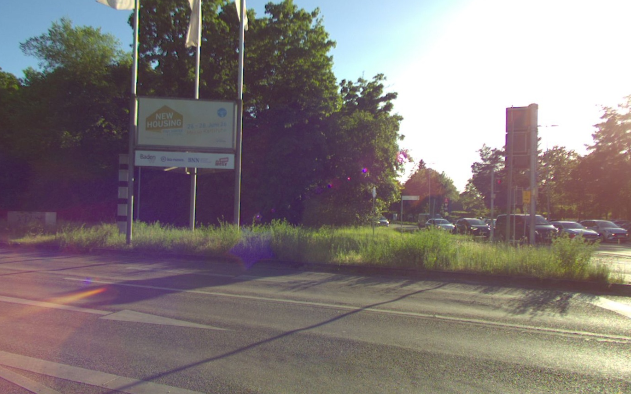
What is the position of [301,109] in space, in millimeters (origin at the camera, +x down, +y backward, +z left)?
(-6378, -34387, 1055)

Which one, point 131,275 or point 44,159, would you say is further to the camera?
point 44,159

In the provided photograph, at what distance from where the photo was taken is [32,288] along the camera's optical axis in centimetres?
791

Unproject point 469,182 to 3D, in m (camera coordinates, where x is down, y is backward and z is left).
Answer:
(-2.26, -77.40, -25.11)

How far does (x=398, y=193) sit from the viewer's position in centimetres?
3529

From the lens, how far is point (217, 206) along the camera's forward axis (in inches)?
1261

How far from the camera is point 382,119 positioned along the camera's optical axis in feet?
112

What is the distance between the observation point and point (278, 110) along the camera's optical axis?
2989 centimetres

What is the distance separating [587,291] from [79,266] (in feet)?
35.5

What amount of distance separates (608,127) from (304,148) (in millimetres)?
61698

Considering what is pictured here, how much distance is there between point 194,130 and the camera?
13854 millimetres

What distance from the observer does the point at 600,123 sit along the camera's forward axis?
81.2 metres

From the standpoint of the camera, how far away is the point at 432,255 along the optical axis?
9565 mm

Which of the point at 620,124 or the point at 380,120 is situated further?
the point at 620,124

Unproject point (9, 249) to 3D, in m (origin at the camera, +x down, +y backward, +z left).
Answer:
(1.67, -14.29, 9.92)

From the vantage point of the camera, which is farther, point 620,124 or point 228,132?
point 620,124

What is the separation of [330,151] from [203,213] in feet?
33.1

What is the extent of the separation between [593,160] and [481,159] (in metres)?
19.1

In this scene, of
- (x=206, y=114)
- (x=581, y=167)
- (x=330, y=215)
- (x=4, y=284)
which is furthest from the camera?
(x=581, y=167)

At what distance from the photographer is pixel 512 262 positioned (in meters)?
9.50

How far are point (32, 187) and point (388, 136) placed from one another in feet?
104

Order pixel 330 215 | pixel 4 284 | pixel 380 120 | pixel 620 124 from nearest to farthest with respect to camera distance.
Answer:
pixel 4 284 < pixel 330 215 < pixel 380 120 < pixel 620 124

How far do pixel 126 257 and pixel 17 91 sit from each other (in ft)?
170
